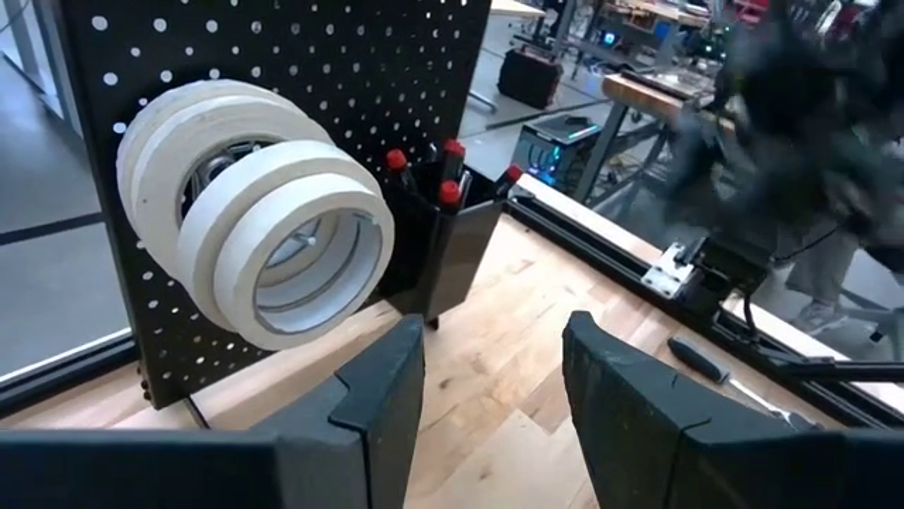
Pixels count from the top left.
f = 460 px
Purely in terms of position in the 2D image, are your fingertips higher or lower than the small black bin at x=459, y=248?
Lower.
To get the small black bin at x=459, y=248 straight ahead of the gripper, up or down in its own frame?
down
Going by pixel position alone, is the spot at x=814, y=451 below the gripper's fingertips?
Yes.
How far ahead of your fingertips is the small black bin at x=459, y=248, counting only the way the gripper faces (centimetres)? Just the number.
28.4
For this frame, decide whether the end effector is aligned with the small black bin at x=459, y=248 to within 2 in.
No.
